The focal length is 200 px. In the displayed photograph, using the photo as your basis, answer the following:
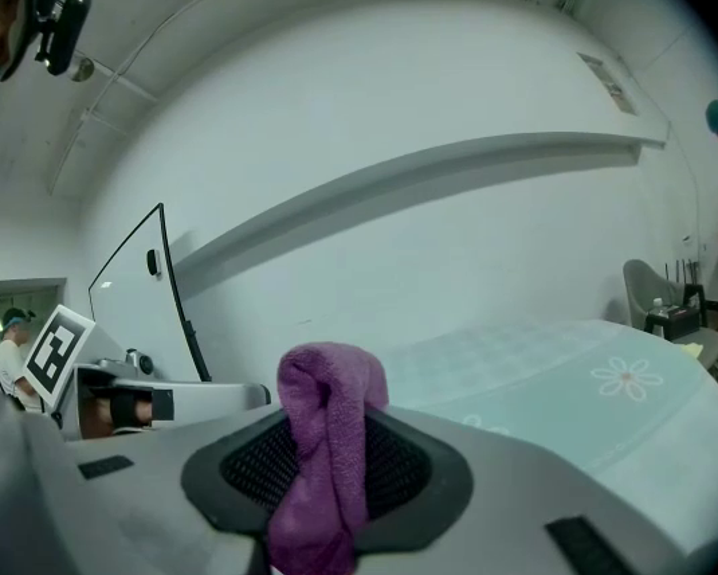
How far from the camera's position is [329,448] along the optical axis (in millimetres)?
76

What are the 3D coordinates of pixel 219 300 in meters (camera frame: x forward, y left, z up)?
(0.910, 0.727, -0.061)

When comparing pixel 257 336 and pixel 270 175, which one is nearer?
pixel 270 175

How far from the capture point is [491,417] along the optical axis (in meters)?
0.313

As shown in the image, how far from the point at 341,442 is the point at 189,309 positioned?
1289mm

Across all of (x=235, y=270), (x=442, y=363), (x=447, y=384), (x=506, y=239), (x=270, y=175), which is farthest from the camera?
(x=235, y=270)

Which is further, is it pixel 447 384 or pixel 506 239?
pixel 506 239

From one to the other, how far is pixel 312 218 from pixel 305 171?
209mm

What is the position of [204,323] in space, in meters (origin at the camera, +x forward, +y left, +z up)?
(0.922, 0.851, -0.192)

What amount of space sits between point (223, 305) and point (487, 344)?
3.834 ft

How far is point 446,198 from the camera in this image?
0.819 meters

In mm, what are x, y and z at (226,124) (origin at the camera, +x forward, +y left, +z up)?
(738, 636, 841)

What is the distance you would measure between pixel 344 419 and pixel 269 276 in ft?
2.998

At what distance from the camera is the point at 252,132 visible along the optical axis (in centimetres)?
72.7

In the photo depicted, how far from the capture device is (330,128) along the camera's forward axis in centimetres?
70.0

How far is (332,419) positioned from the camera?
0.076 meters

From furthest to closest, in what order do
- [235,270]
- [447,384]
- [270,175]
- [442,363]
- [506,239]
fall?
[235,270]
[506,239]
[270,175]
[442,363]
[447,384]

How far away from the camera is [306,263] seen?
0.869 metres

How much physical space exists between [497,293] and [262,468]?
0.987 metres

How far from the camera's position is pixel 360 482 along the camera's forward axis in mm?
71

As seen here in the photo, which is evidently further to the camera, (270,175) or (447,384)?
(270,175)

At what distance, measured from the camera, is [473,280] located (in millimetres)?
818

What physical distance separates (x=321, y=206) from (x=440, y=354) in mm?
759
